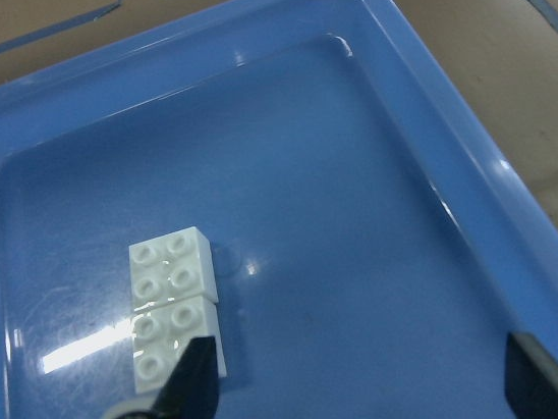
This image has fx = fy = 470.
Q: Sideways distance, fingertips to the block at [171, 265]?
A: left by 8.4 centimetres
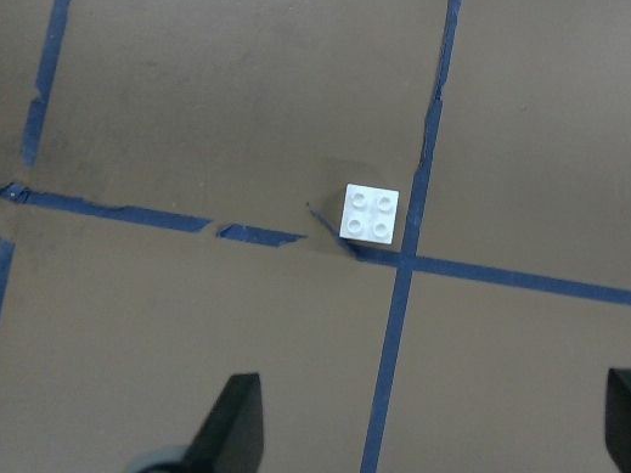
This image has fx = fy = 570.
Q: Sideways distance, fingertips to the block at [368, 206]?
A: left by 2.4 centimetres
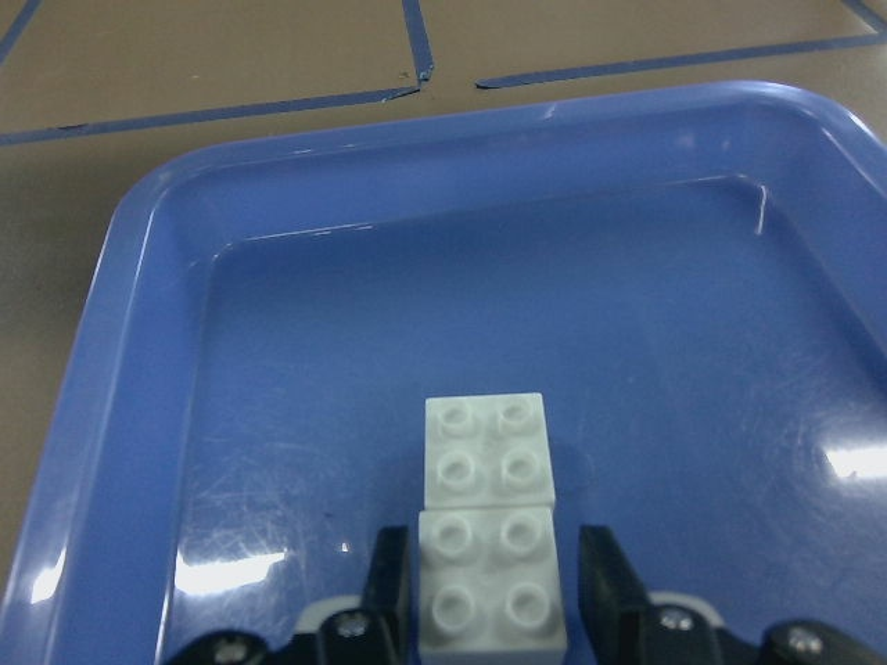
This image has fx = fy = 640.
Q: Sideways distance, fingertips to the block at [488, 460]?
A: left by 0.1 centimetres
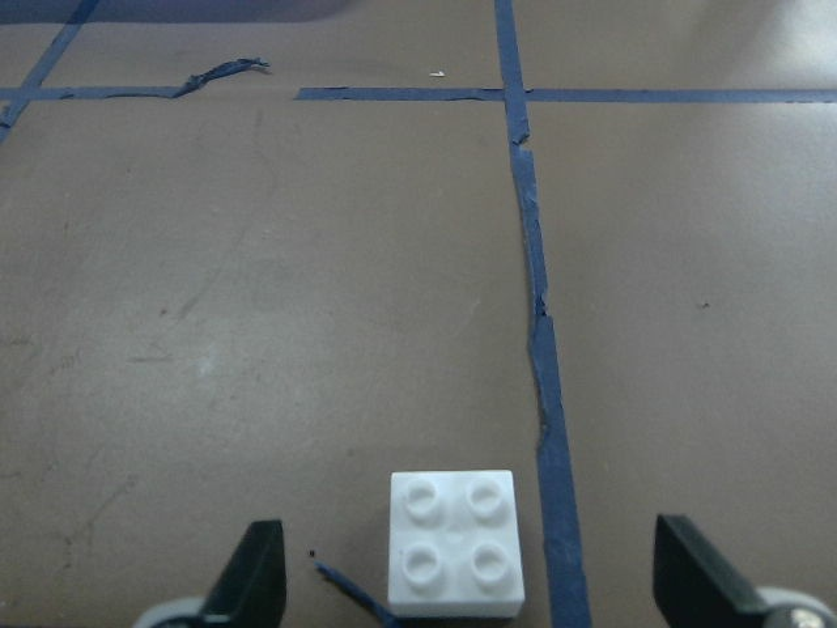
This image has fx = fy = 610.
Q: Sideways distance, fingertips to the block?
A: left by 0.4 centimetres
